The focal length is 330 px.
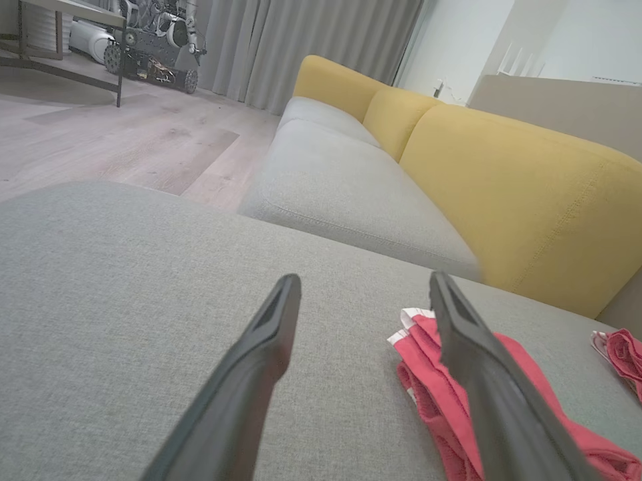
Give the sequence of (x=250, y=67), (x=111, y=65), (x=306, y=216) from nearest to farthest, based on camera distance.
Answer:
(x=306, y=216) < (x=111, y=65) < (x=250, y=67)

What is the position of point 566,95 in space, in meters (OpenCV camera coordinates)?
(0.887, -0.532, 1.086)

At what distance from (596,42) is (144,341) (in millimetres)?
1976

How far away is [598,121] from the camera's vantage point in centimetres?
92.3

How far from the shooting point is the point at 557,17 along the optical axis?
1.572 m

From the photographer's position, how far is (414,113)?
5.404 ft

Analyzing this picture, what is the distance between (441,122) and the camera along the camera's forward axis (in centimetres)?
131.4

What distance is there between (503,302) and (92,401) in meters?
0.509

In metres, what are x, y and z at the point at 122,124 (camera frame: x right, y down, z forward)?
(-0.984, -0.579, 1.764)

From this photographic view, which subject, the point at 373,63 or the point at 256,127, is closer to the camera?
the point at 256,127

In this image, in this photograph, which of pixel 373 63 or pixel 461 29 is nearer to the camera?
pixel 461 29

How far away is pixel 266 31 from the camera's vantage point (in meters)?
3.290

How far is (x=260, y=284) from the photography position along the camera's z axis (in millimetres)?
334

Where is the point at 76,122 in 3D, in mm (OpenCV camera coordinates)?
(-1090, -528, 1591)

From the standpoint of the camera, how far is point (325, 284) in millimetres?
366

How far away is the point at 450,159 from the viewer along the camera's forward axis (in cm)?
112.8

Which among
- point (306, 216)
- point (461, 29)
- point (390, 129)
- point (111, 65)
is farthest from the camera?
point (111, 65)

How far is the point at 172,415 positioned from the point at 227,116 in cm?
286.4

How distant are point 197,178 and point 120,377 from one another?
1.375 metres

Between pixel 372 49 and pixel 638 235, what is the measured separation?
3.381 m

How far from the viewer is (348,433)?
221mm

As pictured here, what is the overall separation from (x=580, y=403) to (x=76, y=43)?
3.829m
